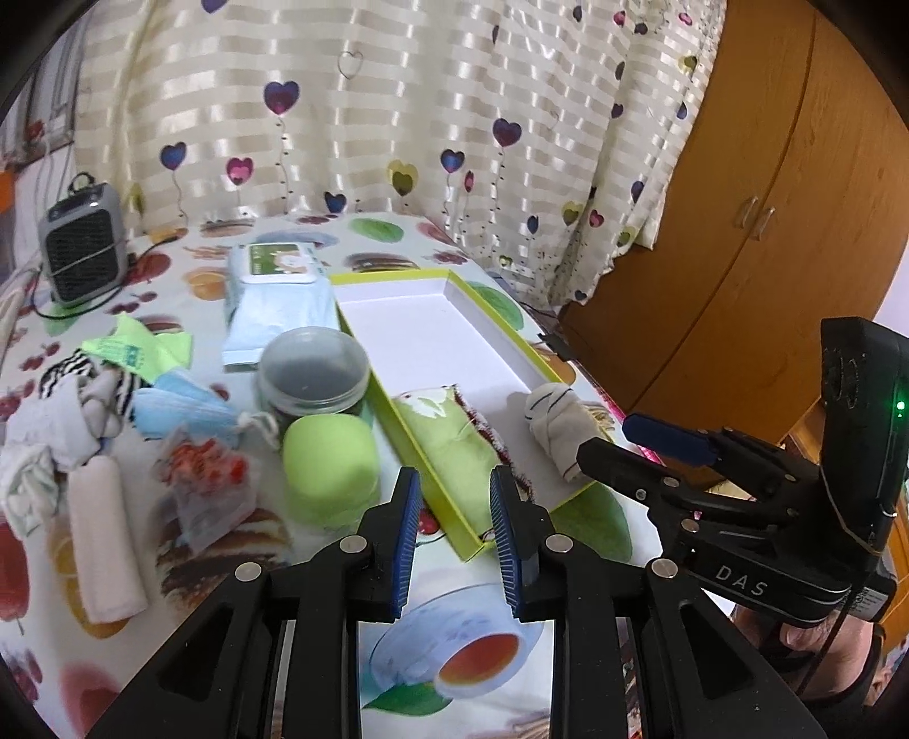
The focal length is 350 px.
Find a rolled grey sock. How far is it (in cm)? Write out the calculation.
Position in the image: (559, 419)
Opposite edges: (543, 449), (591, 415)
Size in the image = √((591 - 543)² + (449 - 415)²) = 59 px
Real size ≈ 4.5 cm
Distance from the camera = focal length · real size / size in the image = 350 · 4.5 / 59 = 26.7 cm
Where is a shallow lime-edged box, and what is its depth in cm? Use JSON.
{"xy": [432, 336], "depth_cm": 34.8}
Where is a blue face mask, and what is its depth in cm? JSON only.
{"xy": [183, 404], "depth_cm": 17.7}
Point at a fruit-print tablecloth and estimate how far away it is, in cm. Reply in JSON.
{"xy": [187, 568], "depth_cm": 13.7}
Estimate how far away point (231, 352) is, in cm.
21.9
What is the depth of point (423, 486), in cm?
21.5
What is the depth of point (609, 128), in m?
0.644
